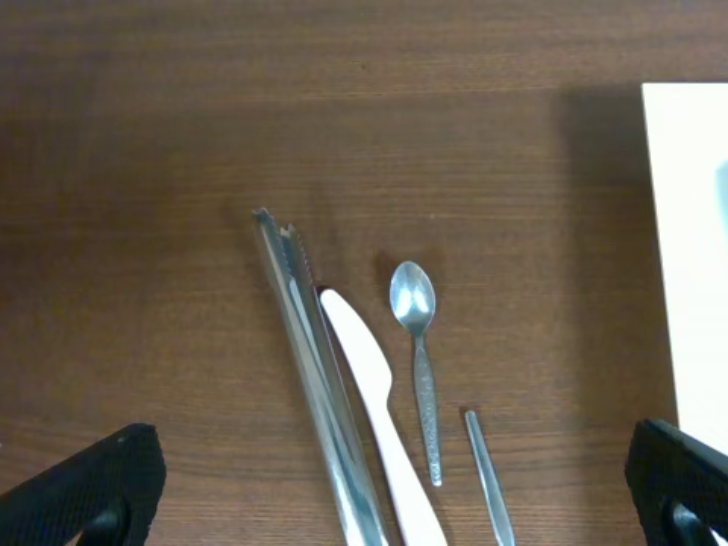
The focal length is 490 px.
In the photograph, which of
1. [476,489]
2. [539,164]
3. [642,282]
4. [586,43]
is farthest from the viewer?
[586,43]

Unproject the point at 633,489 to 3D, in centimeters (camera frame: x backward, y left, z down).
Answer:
(-9.1, -5.2, 4.2)

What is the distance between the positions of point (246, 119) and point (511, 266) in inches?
9.01

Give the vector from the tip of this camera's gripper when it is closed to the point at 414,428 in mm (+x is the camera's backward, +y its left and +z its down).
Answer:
(-201, -25, 60)

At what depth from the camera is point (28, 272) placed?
1.223ft

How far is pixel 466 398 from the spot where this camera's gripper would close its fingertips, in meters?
0.213

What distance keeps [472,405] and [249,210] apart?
204mm

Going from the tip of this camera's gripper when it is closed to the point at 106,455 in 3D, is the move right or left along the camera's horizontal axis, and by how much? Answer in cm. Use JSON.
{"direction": "left", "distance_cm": 4.7}

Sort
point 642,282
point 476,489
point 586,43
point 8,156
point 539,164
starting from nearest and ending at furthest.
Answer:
point 476,489 → point 642,282 → point 539,164 → point 586,43 → point 8,156

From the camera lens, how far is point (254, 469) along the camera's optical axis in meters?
0.303

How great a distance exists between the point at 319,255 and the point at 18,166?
0.852 feet

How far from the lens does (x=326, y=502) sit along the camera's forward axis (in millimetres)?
291

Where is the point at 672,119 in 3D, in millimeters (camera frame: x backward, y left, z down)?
(-279, -184, -92)

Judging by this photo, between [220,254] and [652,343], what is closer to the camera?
[652,343]

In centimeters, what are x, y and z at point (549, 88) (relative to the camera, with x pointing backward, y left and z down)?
(-35.2, -13.7, -13.6)

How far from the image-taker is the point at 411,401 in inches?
11.84

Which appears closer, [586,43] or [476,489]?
[476,489]

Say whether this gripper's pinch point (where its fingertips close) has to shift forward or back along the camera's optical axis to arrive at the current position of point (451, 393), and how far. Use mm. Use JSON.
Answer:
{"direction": "forward", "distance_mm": 203}

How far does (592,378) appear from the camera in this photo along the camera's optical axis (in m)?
0.287

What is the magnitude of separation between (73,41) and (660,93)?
46.4 cm

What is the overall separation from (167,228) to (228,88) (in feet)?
0.402

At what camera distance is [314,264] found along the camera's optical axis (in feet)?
1.113

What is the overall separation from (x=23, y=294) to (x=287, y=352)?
20.2 centimetres

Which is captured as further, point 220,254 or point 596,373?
point 220,254

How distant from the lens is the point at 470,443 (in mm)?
287

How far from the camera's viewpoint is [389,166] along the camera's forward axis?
1.159ft

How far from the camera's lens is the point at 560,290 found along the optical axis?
30.6 centimetres
